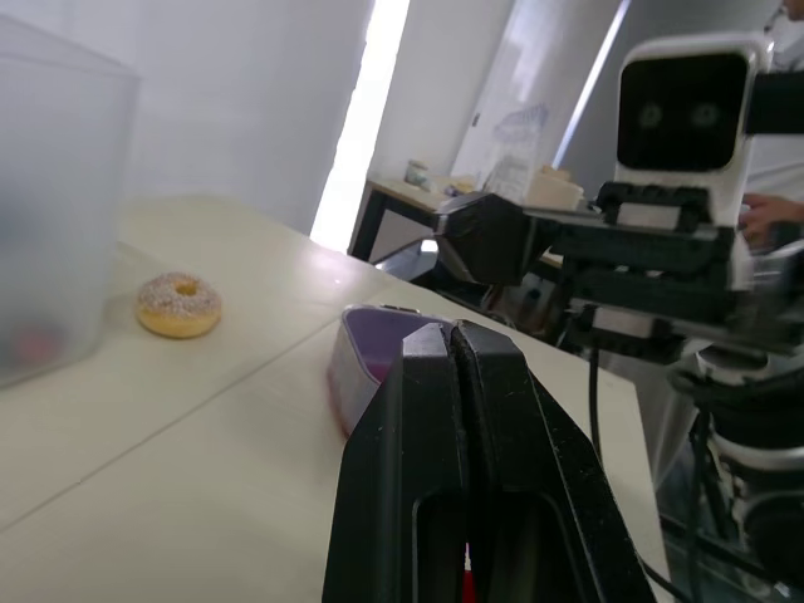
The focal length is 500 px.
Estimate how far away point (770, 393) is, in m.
0.265
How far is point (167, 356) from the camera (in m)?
0.431
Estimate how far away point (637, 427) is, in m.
0.567
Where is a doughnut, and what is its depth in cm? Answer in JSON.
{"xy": [179, 305], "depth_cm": 45.4}
